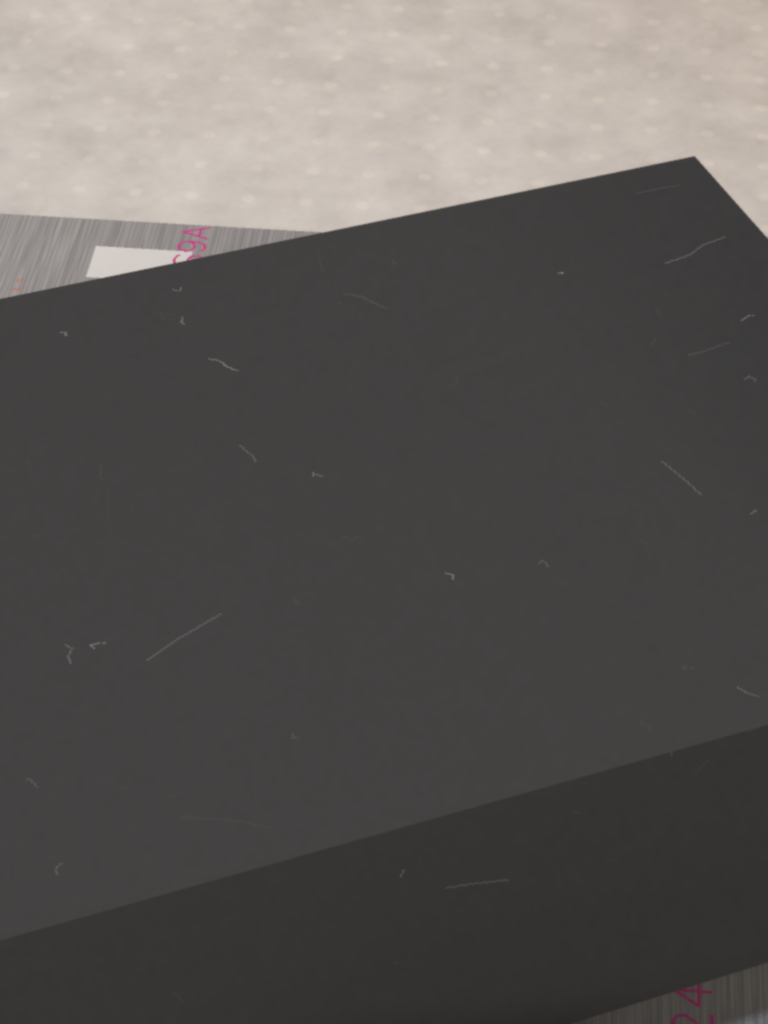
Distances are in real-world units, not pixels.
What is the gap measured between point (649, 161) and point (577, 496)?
1760mm

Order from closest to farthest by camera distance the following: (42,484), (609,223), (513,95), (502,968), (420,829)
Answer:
1. (420,829)
2. (502,968)
3. (42,484)
4. (609,223)
5. (513,95)

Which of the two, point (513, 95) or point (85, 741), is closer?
point (85, 741)

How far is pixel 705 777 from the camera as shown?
0.476 m

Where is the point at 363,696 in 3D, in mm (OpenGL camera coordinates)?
(-4, -37, -476)

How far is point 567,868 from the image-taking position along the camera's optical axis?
47.8 centimetres

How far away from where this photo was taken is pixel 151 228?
0.744 metres

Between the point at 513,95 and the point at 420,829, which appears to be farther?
the point at 513,95

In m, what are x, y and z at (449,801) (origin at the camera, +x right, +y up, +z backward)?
(0.012, -0.055, -0.455)

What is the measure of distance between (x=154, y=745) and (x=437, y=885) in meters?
0.061

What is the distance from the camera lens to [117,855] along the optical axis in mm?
444

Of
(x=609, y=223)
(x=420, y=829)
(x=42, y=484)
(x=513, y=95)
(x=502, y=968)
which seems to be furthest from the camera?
(x=513, y=95)

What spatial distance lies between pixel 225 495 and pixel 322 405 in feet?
0.125

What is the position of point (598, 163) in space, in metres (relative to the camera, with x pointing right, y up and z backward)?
(0.201, 0.326, -2.238)

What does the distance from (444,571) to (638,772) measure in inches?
2.57

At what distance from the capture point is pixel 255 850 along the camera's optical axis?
44.5 centimetres

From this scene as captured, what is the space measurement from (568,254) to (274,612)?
14.8cm

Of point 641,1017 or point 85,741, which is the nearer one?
point 85,741

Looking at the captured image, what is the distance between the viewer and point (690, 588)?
0.501 metres

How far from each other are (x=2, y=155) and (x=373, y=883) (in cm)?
186.2

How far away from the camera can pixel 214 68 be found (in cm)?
236.5

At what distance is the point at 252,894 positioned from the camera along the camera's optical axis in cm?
44.7

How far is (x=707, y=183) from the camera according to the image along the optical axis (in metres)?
0.620
